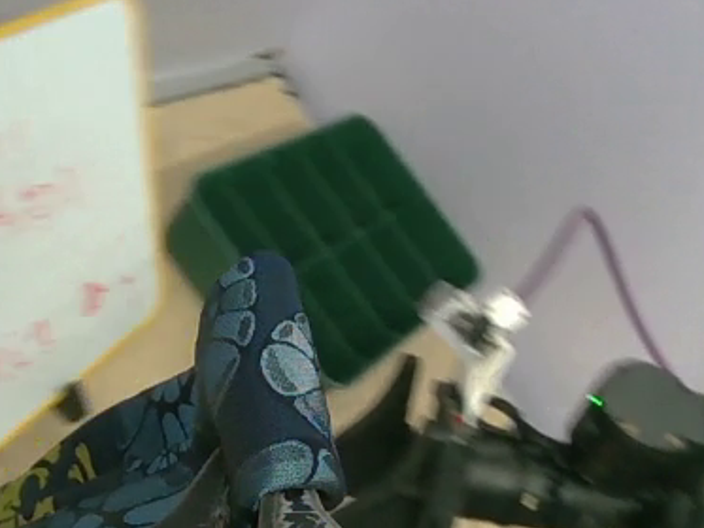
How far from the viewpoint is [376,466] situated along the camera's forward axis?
0.52m

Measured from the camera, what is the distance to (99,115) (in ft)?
1.84

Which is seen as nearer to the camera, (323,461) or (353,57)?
(323,461)

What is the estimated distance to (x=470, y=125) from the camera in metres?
0.95

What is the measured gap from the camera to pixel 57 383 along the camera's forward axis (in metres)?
0.60

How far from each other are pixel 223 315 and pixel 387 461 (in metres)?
0.39

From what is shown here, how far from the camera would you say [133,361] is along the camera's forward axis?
2.266 feet

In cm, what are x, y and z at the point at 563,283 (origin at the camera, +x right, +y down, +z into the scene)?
(24.0, 2.4, 94.3)

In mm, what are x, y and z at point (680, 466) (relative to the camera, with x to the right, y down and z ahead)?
(171, 106, 426)

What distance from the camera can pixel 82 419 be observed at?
0.62 m

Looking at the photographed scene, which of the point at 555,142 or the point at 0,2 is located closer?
the point at 0,2

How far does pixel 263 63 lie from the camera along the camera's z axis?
104.6 centimetres

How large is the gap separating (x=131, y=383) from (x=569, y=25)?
1.855 ft

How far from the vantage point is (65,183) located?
1.795 ft

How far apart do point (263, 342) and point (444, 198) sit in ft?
2.87

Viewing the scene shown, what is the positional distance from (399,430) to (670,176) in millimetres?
478

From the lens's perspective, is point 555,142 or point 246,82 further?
point 246,82

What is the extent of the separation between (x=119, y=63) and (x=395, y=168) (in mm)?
422

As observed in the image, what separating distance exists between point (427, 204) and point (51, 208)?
482 mm

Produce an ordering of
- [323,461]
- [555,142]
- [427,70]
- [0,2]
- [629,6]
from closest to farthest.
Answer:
[323,461] < [0,2] < [629,6] < [555,142] < [427,70]

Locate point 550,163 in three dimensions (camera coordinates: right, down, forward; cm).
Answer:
(21.5, -10.9, 91.5)

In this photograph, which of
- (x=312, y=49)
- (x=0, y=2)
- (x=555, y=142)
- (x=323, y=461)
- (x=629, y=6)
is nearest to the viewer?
(x=323, y=461)

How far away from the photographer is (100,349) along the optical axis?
636 mm
